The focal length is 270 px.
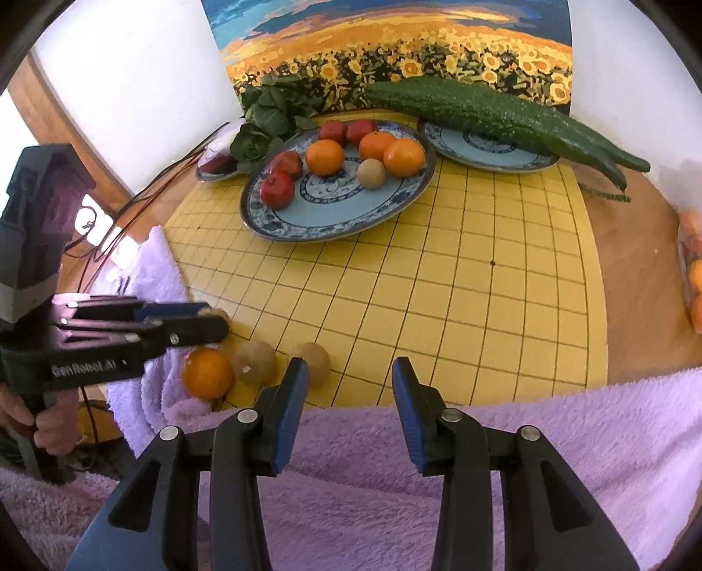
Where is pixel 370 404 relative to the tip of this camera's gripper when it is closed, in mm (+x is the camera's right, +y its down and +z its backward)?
(9, 22, -6)

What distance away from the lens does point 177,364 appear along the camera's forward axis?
0.163 metres

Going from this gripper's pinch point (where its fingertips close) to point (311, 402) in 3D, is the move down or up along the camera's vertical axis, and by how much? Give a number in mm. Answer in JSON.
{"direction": "down", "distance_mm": 24}

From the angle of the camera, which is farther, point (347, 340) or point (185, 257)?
point (185, 257)

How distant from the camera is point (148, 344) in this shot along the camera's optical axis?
0.327 ft

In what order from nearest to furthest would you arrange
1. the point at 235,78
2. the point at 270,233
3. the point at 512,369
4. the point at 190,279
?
the point at 512,369 → the point at 270,233 → the point at 190,279 → the point at 235,78

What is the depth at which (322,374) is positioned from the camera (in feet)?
0.455

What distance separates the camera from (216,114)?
39.0 cm

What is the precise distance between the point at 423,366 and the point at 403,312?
0.114ft

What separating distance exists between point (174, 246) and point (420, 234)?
26.3 centimetres

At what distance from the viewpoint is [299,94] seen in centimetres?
29.0

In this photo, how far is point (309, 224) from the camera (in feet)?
0.659

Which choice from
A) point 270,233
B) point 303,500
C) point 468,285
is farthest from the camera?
point 270,233

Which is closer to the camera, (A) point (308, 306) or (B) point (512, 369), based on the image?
(B) point (512, 369)

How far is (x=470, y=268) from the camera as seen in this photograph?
0.518ft

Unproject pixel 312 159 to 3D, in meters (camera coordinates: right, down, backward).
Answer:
(-0.034, -0.117, -0.212)

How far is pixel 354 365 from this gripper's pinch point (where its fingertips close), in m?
0.018

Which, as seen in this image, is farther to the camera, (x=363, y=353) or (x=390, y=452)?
(x=363, y=353)

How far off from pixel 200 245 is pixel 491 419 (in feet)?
0.917

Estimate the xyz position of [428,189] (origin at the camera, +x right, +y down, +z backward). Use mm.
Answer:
(61, -83, -199)

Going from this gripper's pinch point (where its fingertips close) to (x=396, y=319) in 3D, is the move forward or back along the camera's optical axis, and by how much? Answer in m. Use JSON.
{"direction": "forward", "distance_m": 0.025}

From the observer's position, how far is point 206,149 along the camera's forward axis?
0.885ft

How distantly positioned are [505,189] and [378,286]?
135mm

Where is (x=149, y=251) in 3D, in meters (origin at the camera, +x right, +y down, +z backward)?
(-0.242, -0.052, -0.254)

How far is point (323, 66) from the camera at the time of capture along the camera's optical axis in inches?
10.50

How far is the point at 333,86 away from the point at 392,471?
41.5cm

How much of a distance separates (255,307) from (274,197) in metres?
0.090
